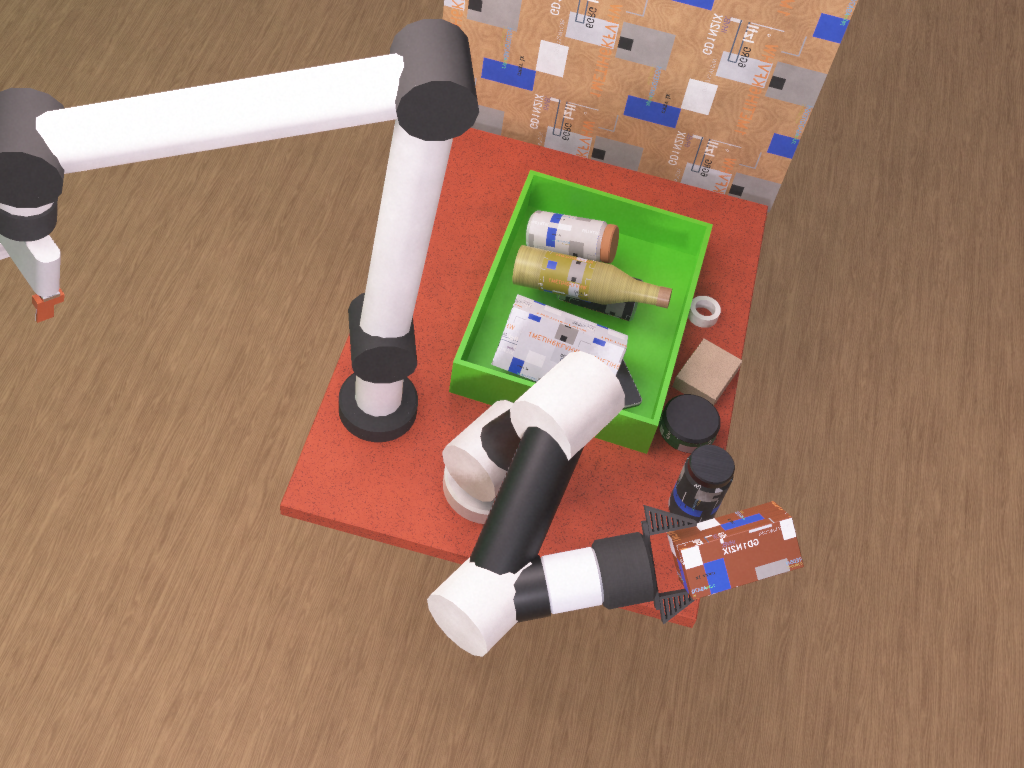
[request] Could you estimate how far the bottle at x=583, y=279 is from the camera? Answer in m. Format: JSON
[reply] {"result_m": 1.89}
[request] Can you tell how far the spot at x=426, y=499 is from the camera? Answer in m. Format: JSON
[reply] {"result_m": 1.79}
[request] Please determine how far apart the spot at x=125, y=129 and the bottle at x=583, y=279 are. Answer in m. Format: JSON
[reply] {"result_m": 0.76}
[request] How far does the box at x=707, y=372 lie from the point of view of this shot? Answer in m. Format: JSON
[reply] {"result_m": 1.93}
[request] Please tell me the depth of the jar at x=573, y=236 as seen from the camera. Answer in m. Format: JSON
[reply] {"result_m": 1.95}
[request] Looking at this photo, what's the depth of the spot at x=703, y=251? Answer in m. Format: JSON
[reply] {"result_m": 2.01}
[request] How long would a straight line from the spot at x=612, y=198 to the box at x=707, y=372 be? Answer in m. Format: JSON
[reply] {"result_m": 0.33}
